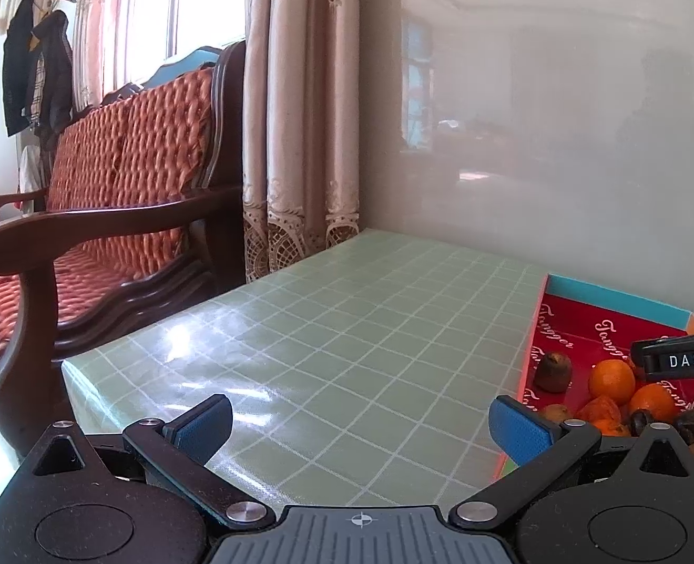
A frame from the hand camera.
camera to the wooden sofa at (100, 214) distance pls
Reply in plain English.
Somewhere near 519 mm.
camera to the red box at (620, 330) distance pls
Reply in plain English.
Somewhere near 317 mm.
camera to the table at (352, 319) distance pls
Reply in plain English.
Somewhere near 378 mm.
camera to the spot at (269, 416) distance pls
Reply in plain English.
Somewhere near 249 mm.
camera to the spot at (218, 312) distance pls
Reply in plain English.
Somewhere near 383 mm.
camera to the spot at (313, 441) distance pls
Reply in plain English.
Somewhere near 228 mm.
Looking from the camera, how much further away is the spot at (437, 29) than the spot at (523, 505)? Reply in plain English.
499 mm behind.
Which object, the spot at (323, 441) or the spot at (469, 223), has more distance to the camera? Reply in plain English.
My answer is the spot at (469, 223).
